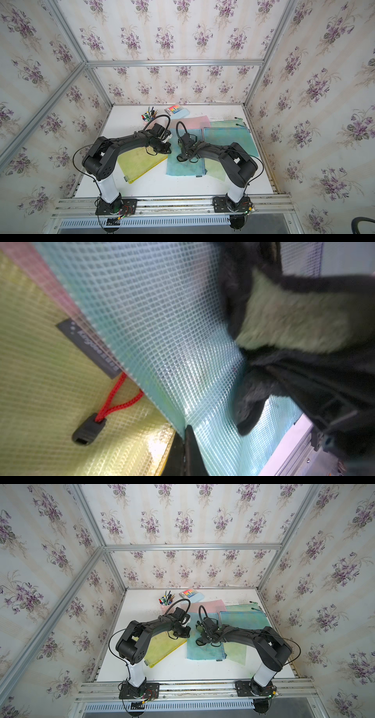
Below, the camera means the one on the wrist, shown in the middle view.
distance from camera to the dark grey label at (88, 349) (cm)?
7.0 cm.
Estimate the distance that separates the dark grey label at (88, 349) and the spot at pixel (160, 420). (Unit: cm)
6.8 cm.
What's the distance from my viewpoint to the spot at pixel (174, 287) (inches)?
2.9 in.
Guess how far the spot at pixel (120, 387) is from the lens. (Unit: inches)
3.4 in.
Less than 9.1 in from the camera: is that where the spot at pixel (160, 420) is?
Yes.
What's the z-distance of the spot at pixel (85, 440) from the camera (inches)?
3.2 in.
